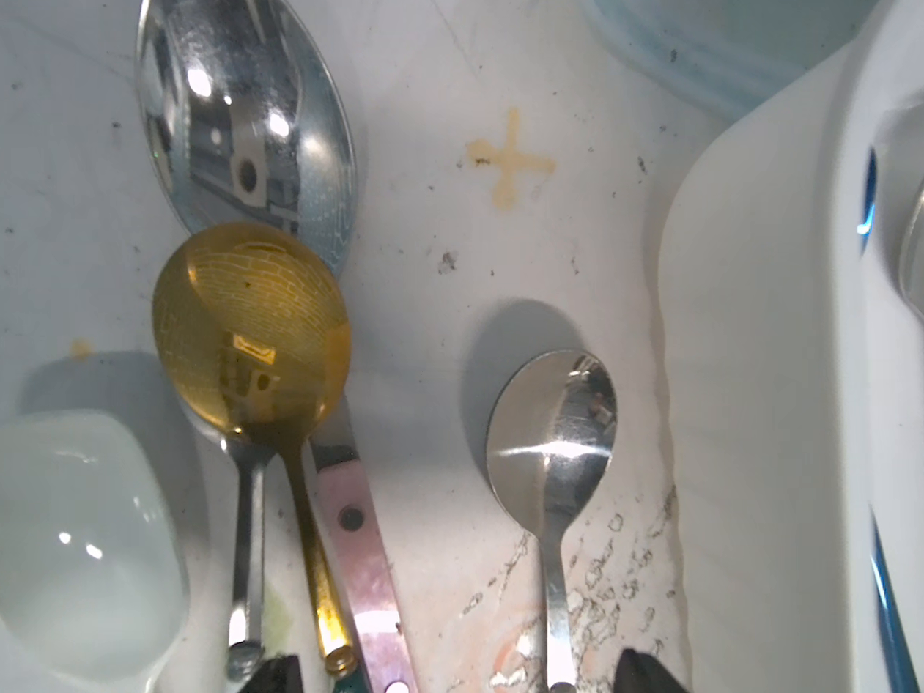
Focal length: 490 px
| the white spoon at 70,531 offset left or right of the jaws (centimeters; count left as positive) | 8.2 |
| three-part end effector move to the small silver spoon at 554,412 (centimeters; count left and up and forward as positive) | -2.2, 2.8, 3.7 |
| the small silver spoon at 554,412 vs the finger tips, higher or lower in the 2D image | higher |
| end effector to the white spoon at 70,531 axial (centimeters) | 1.6 |
